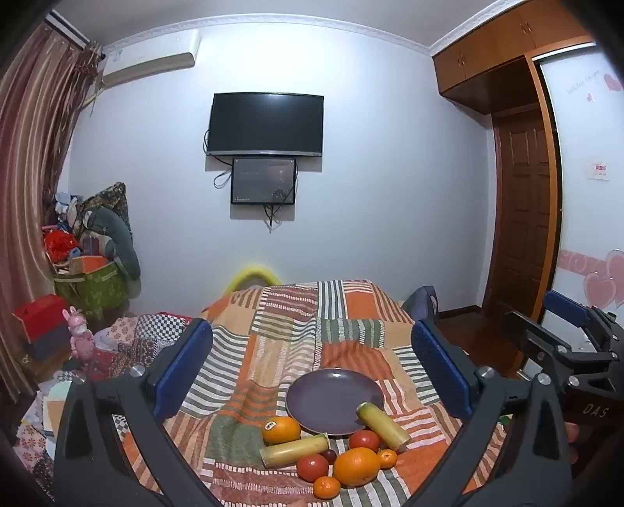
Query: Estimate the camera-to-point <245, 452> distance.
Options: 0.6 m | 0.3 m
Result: 0.3 m
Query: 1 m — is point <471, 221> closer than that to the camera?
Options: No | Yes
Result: No
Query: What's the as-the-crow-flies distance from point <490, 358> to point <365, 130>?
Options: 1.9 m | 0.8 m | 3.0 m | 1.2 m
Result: 1.9 m
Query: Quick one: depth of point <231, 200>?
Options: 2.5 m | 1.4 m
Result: 1.4 m
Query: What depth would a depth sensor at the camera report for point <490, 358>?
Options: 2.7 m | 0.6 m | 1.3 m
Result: 1.3 m
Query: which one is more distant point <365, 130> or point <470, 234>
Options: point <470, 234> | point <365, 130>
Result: point <470, 234>
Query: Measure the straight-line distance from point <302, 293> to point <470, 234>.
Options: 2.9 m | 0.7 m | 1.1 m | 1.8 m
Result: 1.8 m
